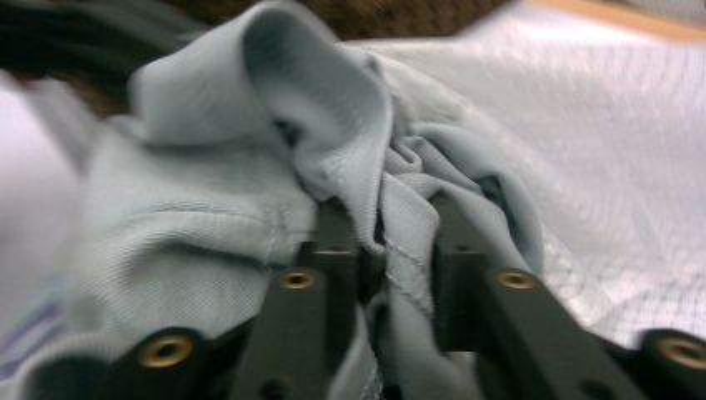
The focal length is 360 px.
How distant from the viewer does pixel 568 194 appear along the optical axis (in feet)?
0.64

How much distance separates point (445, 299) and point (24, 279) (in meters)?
0.20

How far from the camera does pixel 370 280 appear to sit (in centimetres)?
8.1

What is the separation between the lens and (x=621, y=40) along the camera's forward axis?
29.5cm

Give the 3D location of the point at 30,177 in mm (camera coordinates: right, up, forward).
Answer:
(-198, 14, 221)

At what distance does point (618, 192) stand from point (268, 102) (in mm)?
196

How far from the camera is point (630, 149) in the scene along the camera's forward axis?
0.699 ft

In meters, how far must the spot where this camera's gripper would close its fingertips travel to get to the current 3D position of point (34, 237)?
0.20

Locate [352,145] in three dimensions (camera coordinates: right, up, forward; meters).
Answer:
(0.000, 0.014, 0.094)

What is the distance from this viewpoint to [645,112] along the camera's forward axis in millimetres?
230

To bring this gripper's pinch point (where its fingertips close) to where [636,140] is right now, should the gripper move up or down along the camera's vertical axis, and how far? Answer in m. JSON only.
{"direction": "up", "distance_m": 0.042}

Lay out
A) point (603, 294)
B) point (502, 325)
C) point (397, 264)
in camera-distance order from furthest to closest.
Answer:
point (603, 294)
point (397, 264)
point (502, 325)

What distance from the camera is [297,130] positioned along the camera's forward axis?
0.10 metres

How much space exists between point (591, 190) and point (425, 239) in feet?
0.53

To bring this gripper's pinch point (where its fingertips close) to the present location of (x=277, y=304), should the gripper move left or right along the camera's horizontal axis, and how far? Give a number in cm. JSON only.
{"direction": "left", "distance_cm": 2.1}

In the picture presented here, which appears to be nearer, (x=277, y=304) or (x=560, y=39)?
(x=277, y=304)

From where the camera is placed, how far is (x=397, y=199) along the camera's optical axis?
0.286ft

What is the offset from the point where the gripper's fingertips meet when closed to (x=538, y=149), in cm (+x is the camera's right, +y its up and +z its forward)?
(10.0, 3.6, 9.7)

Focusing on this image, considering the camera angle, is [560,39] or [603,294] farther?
[560,39]

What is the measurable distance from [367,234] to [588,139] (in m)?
0.20

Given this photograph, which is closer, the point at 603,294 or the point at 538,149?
the point at 603,294

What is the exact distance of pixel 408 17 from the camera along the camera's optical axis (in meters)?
0.26

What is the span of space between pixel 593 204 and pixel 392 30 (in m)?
0.17

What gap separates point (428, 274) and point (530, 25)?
323 millimetres

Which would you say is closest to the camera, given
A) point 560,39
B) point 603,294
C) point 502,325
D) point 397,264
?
point 502,325

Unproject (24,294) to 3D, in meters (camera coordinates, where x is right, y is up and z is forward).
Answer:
(-0.154, -0.044, 0.169)

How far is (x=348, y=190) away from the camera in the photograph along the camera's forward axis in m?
0.09
